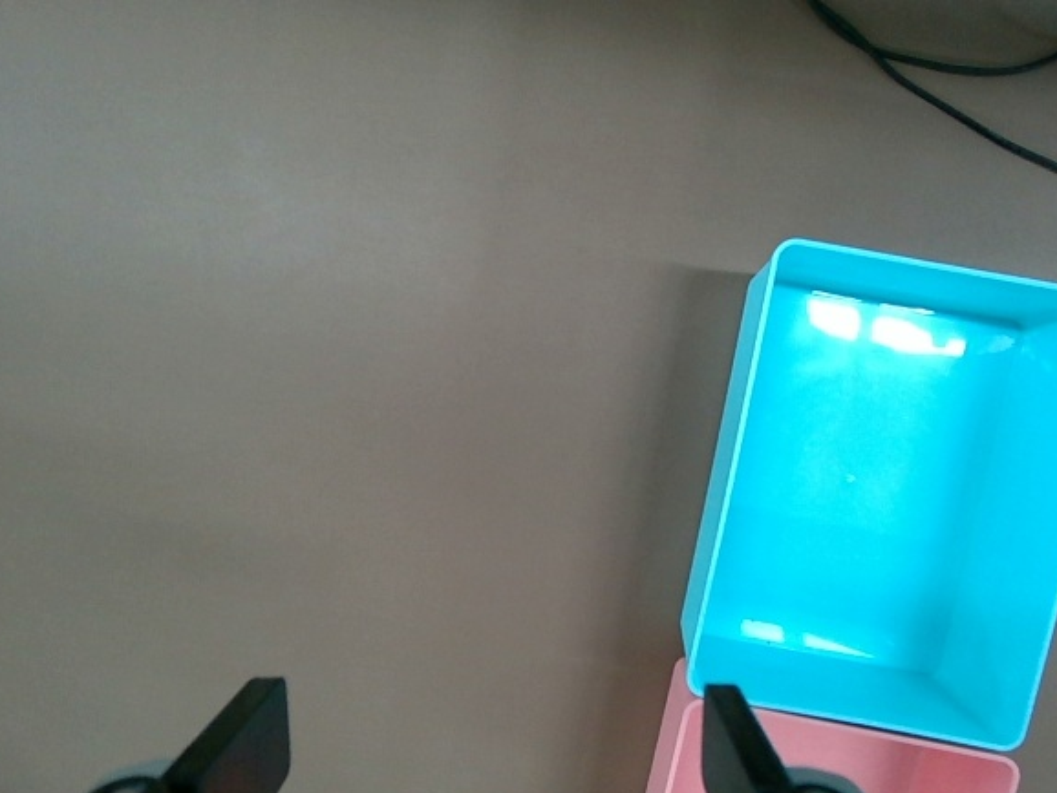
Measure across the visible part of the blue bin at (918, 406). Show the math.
True size ≈ 32.3 cm
Edges: (855, 721), (948, 266)
Size in the image = √((948 - 855)² + (721 - 266)²) = 464 px
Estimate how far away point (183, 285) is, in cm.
57.7
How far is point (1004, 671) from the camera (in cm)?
51.5
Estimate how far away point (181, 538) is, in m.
0.60
